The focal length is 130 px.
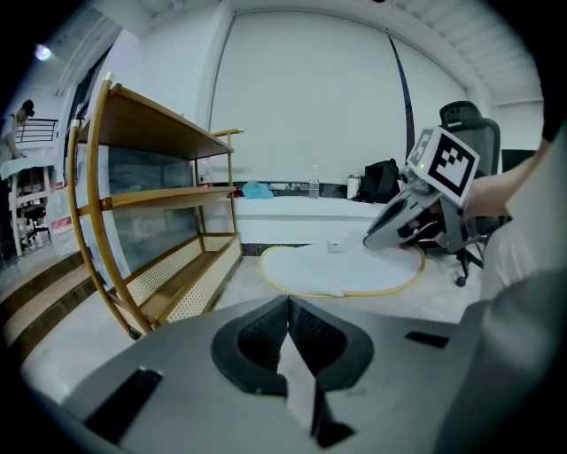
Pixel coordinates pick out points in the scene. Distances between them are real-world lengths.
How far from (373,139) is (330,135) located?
375 mm

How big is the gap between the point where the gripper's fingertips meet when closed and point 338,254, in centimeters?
13.2

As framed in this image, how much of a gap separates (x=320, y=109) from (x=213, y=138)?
83.3 cm

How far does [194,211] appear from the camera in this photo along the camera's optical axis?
31.23 inches

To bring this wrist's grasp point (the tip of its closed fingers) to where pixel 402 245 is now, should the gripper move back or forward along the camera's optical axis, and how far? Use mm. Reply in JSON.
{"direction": "forward", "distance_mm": 60}

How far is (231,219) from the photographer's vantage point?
83.8 centimetres

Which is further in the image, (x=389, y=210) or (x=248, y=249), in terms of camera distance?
(x=248, y=249)

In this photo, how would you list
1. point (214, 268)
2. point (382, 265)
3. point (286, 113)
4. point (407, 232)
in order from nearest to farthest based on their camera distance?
point (407, 232)
point (382, 265)
point (214, 268)
point (286, 113)

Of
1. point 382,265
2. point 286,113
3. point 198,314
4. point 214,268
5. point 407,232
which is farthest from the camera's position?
point 286,113

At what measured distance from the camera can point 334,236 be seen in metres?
0.874

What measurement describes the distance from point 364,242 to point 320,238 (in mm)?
698

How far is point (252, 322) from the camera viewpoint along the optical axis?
0.202 feet

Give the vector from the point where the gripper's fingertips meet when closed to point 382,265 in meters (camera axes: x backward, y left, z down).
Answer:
(-0.066, -0.145, 0.007)

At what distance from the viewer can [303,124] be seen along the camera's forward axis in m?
0.826

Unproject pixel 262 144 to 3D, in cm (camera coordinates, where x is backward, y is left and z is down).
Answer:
(-86.5, 15.6, -59.7)

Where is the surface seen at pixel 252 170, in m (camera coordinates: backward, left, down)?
(-0.917, 0.236, -0.410)

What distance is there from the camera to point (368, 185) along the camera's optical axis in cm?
86.4

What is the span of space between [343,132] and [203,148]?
0.954 metres

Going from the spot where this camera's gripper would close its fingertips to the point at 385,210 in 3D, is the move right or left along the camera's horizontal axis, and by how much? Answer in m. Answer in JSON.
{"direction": "right", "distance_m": 0.164}

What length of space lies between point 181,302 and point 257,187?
0.736 metres

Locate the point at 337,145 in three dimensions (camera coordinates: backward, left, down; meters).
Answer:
(-0.871, -0.402, -0.607)

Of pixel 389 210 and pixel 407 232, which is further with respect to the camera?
pixel 389 210

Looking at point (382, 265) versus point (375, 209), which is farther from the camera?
point (375, 209)

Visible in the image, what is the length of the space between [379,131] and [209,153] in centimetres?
127.7

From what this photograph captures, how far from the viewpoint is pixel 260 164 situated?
2.973 ft

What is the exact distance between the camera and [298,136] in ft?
2.800

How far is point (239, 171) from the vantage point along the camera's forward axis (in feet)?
3.007
